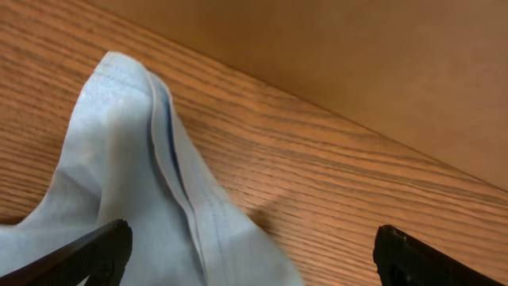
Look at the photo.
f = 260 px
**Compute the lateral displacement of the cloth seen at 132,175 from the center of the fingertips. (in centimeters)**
6.6 left

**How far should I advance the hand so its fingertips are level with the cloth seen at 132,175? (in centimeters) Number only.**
4.8

